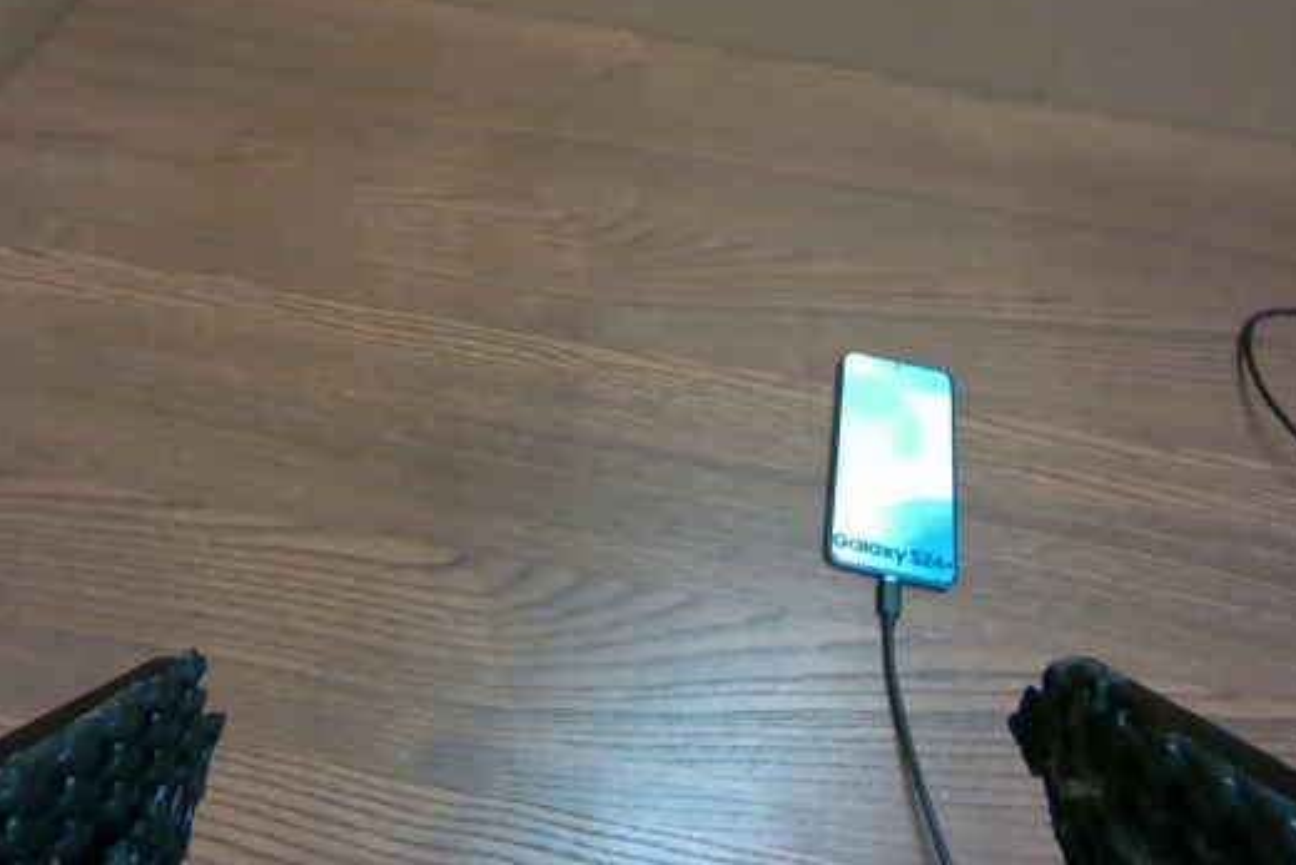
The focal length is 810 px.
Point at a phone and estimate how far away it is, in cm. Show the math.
Position in the image: (895, 502)
Edges: (833, 471), (955, 471)
Size in the image = 955 - 833 = 122 px
Actual size ≈ 7.8 cm
Distance = focal length · actual size / size in the image = 810 · 7.8 / 122 = 51.8 cm
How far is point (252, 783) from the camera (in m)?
0.38
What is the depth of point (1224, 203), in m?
0.68
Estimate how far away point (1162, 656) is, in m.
0.45
